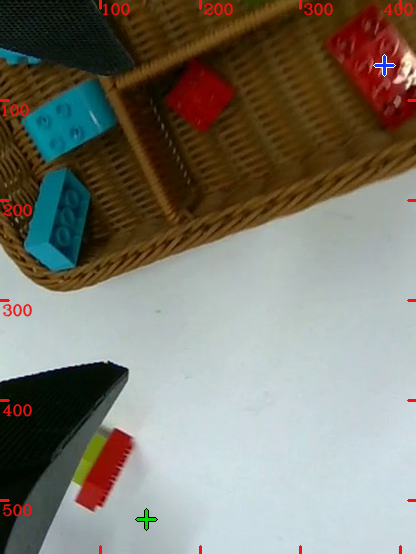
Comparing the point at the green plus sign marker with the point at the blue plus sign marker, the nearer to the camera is the point at the blue plus sign marker.
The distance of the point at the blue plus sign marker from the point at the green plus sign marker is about 0.466 meters.
